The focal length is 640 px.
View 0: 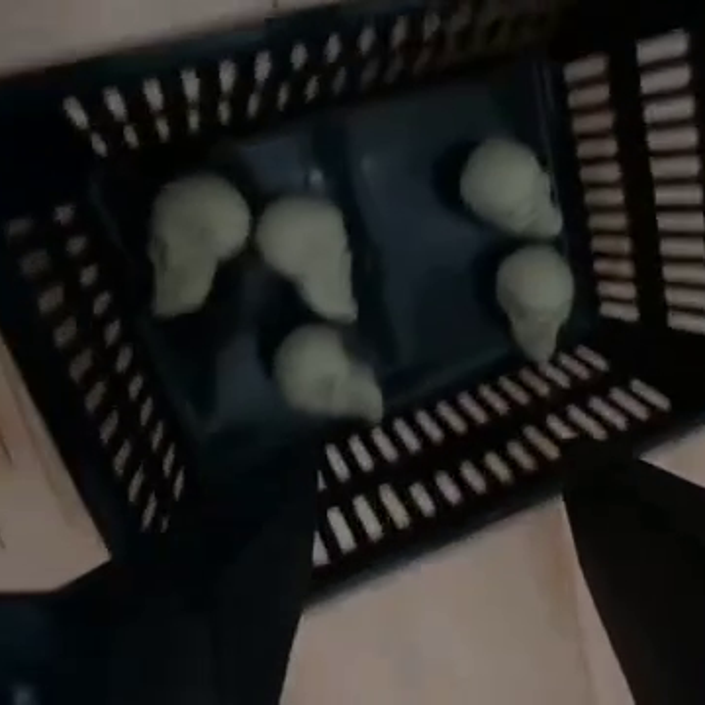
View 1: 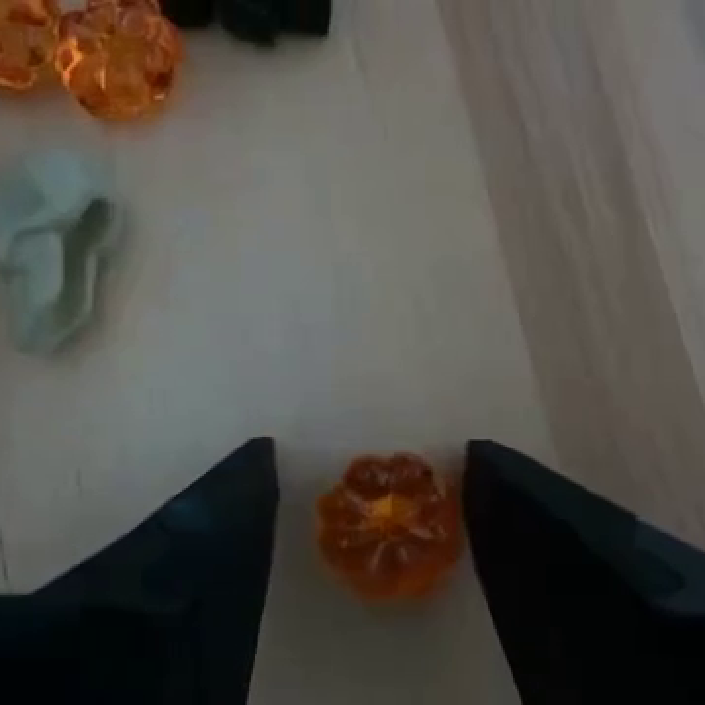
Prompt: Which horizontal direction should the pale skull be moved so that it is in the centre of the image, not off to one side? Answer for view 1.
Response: right

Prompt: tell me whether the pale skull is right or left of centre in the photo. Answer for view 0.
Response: right

